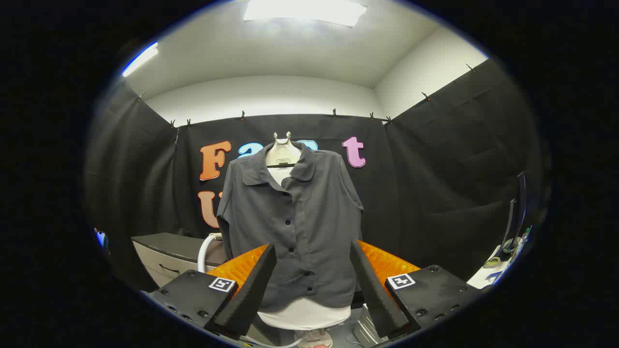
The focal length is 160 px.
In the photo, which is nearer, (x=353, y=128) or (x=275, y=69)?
(x=353, y=128)

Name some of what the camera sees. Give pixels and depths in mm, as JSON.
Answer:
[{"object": "dark grey short-sleeved button shirt", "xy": [295, 227], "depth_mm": 450}, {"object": "white dress form", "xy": [284, 152], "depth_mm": 547}, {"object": "white hose", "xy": [204, 250], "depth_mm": 412}]

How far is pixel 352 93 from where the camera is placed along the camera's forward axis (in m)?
2.231

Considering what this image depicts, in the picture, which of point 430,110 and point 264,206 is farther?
point 430,110

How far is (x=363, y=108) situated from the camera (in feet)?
7.146

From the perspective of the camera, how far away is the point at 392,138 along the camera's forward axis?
1426mm

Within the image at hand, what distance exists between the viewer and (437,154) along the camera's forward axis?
94.7 centimetres

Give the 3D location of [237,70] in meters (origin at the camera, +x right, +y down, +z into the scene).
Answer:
(-1.212, -2.013, 1.700)

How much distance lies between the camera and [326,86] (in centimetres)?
213.6

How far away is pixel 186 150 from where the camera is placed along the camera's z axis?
3.294ft

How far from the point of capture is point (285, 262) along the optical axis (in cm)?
41.2

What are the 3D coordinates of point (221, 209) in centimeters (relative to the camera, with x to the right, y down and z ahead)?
(-26.8, 9.7, 39.8)

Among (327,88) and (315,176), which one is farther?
(327,88)

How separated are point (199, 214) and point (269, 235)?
0.899 meters

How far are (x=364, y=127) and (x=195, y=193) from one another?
5.273 ft

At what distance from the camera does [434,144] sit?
97.2cm

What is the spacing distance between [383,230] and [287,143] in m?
1.082

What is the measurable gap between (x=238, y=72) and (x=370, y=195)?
276.6cm
